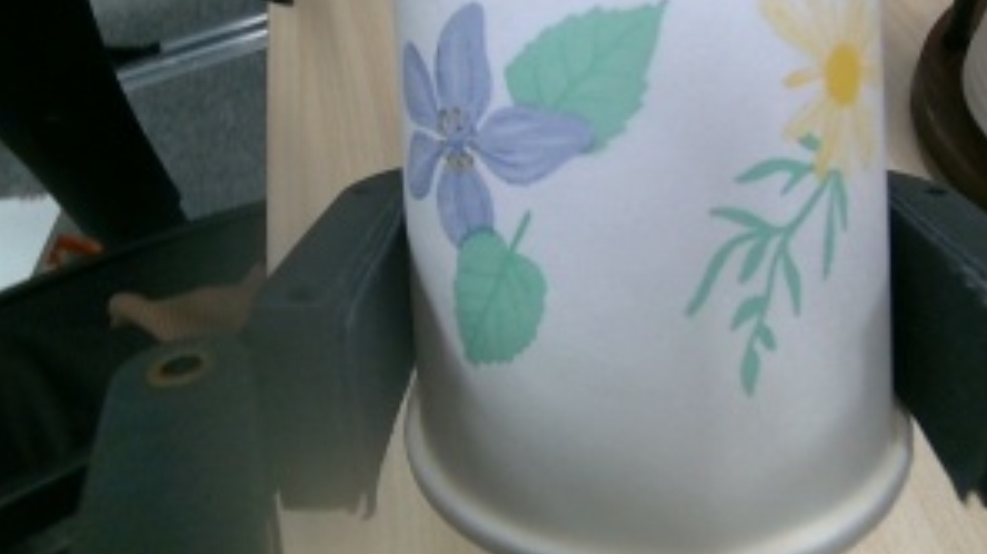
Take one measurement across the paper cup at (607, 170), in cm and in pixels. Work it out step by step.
Actual span ≈ 4.3 cm
Edge pixels: (408, 178), (881, 161)
Span in pixels = √((881 - 408)² + (178 - 161)²) = 473 px
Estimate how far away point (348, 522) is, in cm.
17.4
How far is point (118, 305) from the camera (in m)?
0.340
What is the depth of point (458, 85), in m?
0.060
